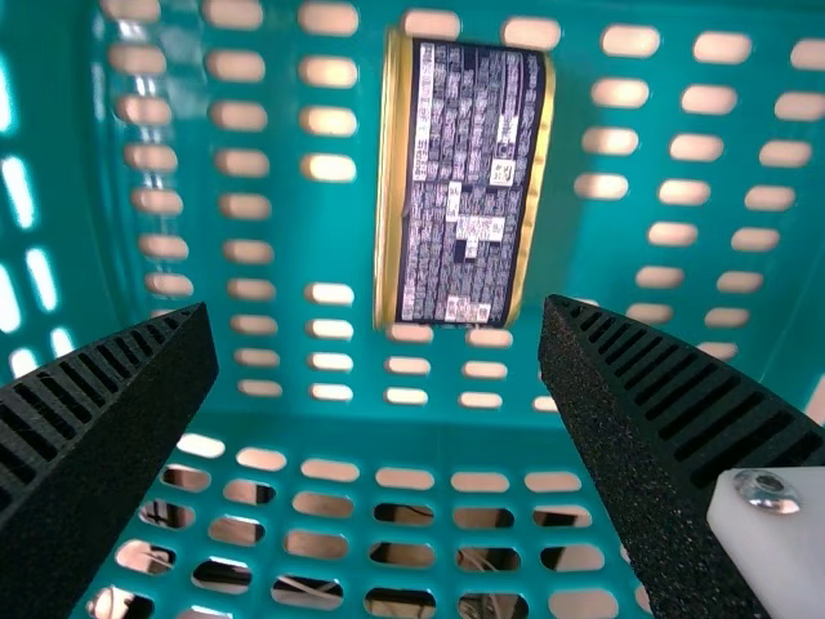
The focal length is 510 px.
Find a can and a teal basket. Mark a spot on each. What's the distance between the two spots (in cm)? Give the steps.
Can: pixel (465, 106), depth ~ 14.6 cm
Teal basket: pixel (190, 141), depth ~ 20.0 cm
Offset in the image plane ~ 10.5 cm
Depth offset = 20.0 - 14.6 = 5.4 cm
Total distance = sqrt(offset in the image plane**2 + depth offset**2) = sqrt(10.5**2 + 5.4**2) = 11.8 cm
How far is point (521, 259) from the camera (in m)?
0.165
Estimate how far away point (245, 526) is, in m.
0.207
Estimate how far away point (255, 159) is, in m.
0.203
